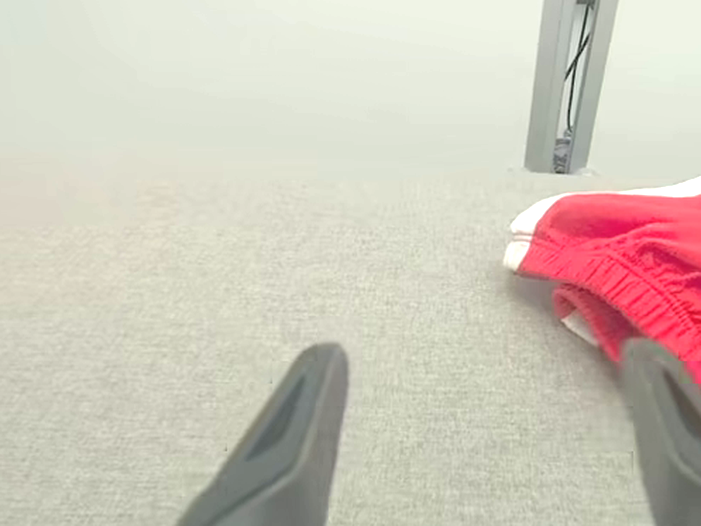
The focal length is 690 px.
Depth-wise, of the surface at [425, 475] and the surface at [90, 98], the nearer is the surface at [425, 475].
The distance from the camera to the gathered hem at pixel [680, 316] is 22 cm.
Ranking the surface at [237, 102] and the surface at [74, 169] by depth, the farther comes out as the surface at [237, 102].
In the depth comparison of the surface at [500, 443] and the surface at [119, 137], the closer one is the surface at [500, 443].
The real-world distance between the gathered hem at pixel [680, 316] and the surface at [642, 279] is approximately 2 cm.
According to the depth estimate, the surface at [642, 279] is 23 cm from the camera.
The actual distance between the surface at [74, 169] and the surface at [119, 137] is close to 39 cm.
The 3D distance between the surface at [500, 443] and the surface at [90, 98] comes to 69 cm.
